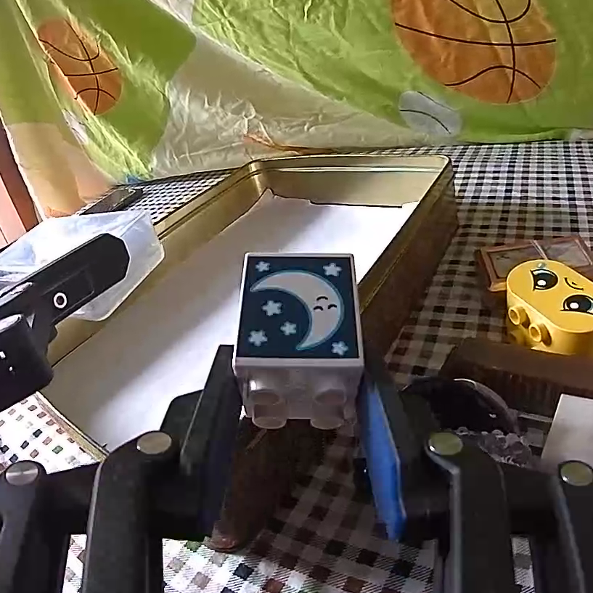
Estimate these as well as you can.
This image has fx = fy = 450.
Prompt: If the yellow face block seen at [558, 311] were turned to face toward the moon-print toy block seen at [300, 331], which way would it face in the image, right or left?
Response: left

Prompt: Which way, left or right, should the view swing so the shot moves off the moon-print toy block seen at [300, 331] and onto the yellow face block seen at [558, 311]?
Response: right

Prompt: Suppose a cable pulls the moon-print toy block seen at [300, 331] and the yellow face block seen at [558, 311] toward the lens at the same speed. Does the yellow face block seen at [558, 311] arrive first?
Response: no

